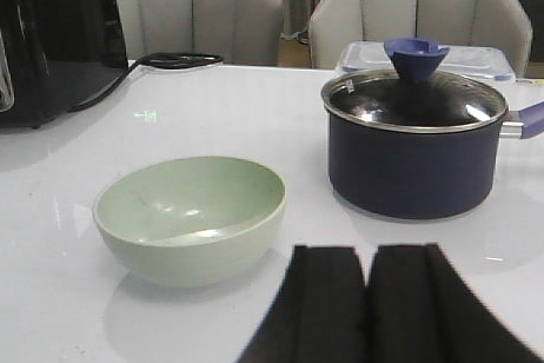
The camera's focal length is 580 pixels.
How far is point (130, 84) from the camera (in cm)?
83.1
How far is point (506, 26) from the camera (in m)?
1.26
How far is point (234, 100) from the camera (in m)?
0.78
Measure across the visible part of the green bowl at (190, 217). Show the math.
Actual span ≈ 12.3 cm
Opposite edges: (94, 221), (280, 221)
Span in the image = 280 − 94 = 186 px
